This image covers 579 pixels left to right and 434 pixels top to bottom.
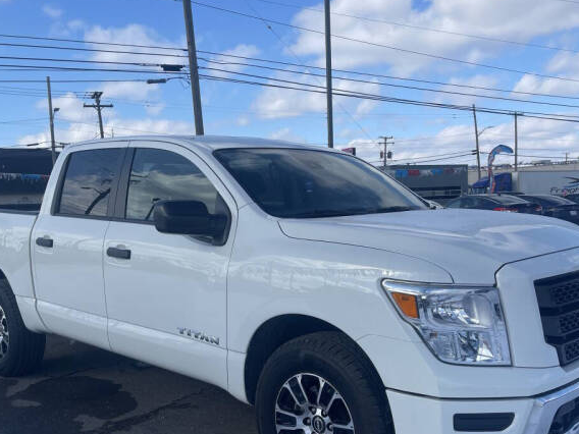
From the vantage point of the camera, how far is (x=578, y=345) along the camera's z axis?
2.95 metres

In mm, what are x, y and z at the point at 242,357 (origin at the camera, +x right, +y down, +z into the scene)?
(-255, 757, 3449)

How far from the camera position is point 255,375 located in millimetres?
3526

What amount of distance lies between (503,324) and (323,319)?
82 centimetres

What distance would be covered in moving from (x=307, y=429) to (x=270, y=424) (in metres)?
0.23

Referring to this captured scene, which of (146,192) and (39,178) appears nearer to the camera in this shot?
(146,192)

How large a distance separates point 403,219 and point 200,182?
129cm

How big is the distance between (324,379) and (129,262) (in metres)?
1.69

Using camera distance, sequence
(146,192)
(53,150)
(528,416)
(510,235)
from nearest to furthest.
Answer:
(528,416)
(510,235)
(146,192)
(53,150)

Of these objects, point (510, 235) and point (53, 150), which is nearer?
point (510, 235)

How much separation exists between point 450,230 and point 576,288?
0.66 metres

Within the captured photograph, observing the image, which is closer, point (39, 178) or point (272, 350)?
point (272, 350)

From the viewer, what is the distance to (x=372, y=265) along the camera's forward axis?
9.41 feet

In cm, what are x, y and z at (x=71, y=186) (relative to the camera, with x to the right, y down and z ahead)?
(-168, -23, 506)

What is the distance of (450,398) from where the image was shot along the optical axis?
2.60 m

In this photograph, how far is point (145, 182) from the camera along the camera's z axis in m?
4.39

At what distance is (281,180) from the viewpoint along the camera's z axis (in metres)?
3.99

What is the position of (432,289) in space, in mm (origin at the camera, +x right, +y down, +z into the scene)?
(610, 310, 2694)

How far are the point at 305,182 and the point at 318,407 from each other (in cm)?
151

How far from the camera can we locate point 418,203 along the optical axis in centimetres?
458

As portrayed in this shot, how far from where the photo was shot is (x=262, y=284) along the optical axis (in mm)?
3307

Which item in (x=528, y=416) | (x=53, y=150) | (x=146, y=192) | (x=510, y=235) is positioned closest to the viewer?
(x=528, y=416)

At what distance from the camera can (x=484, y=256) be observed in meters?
2.79
